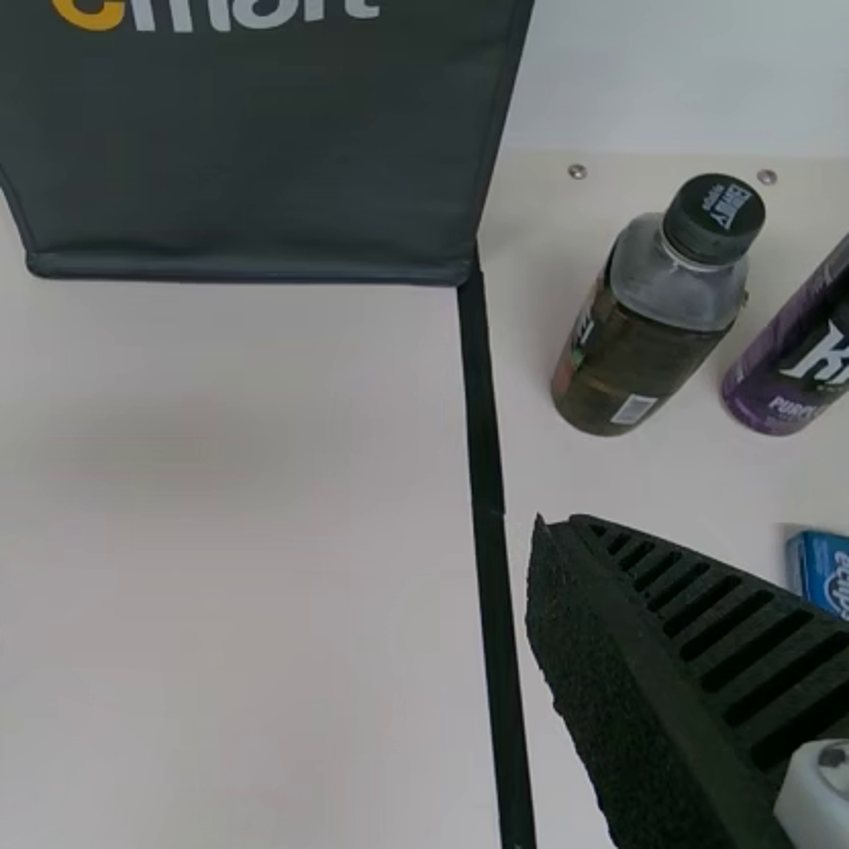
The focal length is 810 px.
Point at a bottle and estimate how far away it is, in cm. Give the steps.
Position in the image: (666, 296)
Opposite edges: (601, 275), (722, 336)
Apparent size = sqrt((722 - 601)**2 + (336 - 275)**2) = 136 px
Actual size ~ 6.5 cm
Depth = focal length * actual size / apparent size = 810 * 6.5 / 136 = 38.7 cm
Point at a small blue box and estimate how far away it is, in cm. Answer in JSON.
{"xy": [829, 566], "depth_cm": 43.9}
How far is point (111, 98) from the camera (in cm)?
41.7
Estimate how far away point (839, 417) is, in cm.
50.3
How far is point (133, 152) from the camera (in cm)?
44.9
